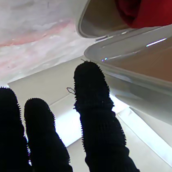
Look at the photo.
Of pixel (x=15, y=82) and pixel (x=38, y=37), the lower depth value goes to pixel (x=38, y=37).
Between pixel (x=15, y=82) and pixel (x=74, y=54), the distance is 0.130 m.
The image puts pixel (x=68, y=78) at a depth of 0.473 m.
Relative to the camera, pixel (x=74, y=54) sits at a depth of 0.449 m.
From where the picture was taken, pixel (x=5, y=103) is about 0.110 m away.
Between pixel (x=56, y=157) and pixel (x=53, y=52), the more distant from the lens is pixel (x=53, y=52).
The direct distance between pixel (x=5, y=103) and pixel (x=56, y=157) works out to 0.037 m.
